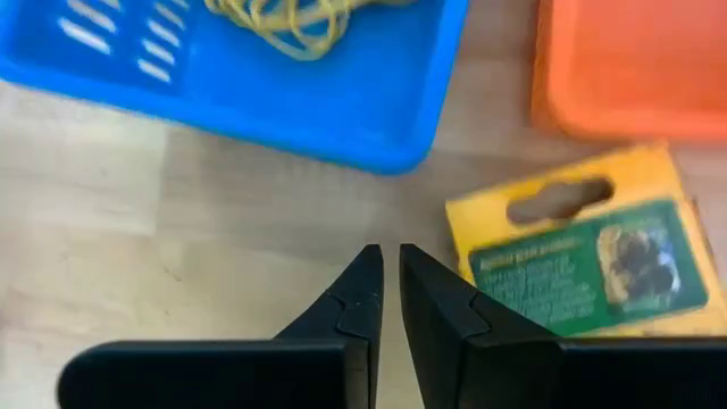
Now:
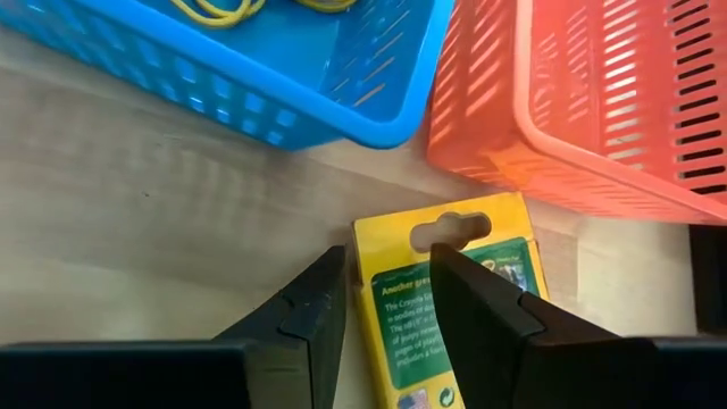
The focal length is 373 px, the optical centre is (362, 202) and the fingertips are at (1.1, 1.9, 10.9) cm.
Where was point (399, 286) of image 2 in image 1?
[497, 260]
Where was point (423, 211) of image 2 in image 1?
[522, 184]
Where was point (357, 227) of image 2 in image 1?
[448, 209]
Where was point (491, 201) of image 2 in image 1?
[614, 160]
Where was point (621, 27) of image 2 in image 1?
out of view
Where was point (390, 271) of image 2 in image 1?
[486, 248]
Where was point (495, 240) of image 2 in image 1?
[621, 204]
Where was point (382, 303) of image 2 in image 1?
[480, 278]
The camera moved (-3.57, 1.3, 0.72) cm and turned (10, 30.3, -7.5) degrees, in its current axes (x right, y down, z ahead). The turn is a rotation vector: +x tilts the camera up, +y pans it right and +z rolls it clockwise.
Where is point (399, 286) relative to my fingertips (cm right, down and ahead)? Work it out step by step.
Match in image 1: (497, 260)
Lens distortion: small
Corrected for the turn = (497, 260) rotated by (-10, -30.3, 7.5) degrees = (282, 331)
Parallax in x = 282 − 399 = -117 px
Pixels from centre = 282 − 362 = -80 px
Depth = (focal length × move right − pixels from centre × move ahead) / parallax = (373 × (-3.57) − (-80) × 0.72) / (-117) = (-1331.61 − (-57.6)) / (-117) = -1274.01 / (-117) = 10.9 cm
Right of the camera = (x − centre x) × depth / focal length = (399 − 362) × 10.9 / 373 = 1.1 cm
Down from the camera = (y − centre y) × depth / focal length = (286 − 202) × 10.9 / 373 = 2.5 cm
Offset = (right, down, depth) − fingertips = (1.1, 2.5, 10.9) − (1.1, 1.9, 10.9) = (0.0, 0.6, 0.0) cm
Would closing now pinch that exact spot? yes
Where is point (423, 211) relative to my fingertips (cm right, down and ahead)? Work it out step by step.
Match in image 1: (522, 184)
Lens distortion: small
Corrected for the turn = (522, 184) rotated by (-10, -30.3, 7.5) degrees = (313, 257)
Parallax in x = 313 − 423 = -110 px
Pixels from centre = 313 − 362 = -49 px
Depth = (focal length × move right − pixels from centre × move ahead) / parallax = (373 × (-3.57) − (-49) × 0.72) / (-110) = (-1331.61 − (-35.28)) / (-110) = -1296.33 / (-110) = 11.8 cm
Right of the camera = (x − centre x) × depth / focal length = (423 − 362) × 11.8 / 373 = 1.9 cm
Down from the camera = (y − centre y) × depth / focal length = (211 − 202) × 11.8 / 373 = 0.3 cm
Offset = (right, down, depth) − fingertips = (1.9, 0.3, 11.8) − (1.1, 1.9, 10.9) = (0.8, -1.6, 0.9) cm
Would closing now pinch that exact spot? maybe
